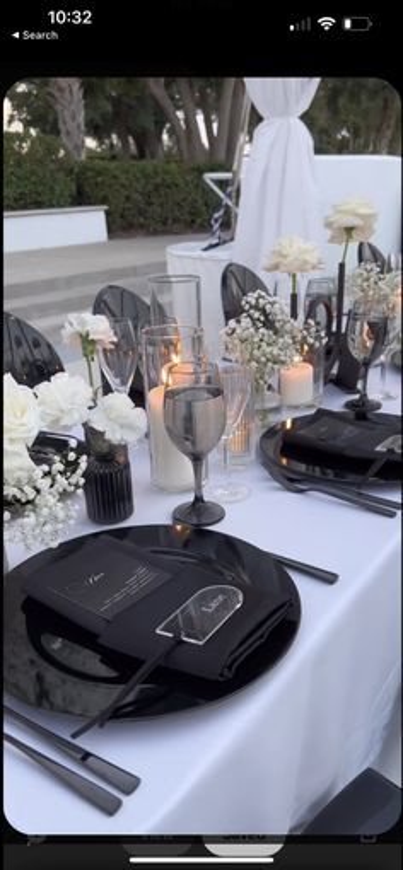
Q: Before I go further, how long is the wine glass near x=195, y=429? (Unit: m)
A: about 0.200 m
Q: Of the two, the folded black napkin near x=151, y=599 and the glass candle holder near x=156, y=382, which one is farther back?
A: the glass candle holder
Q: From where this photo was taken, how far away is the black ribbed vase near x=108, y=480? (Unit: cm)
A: about 116.0 cm
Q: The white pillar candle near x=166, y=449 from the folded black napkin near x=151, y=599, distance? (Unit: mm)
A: about 359 mm
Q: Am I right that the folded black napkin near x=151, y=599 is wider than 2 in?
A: yes
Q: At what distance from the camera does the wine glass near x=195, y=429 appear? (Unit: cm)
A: about 109.4 cm
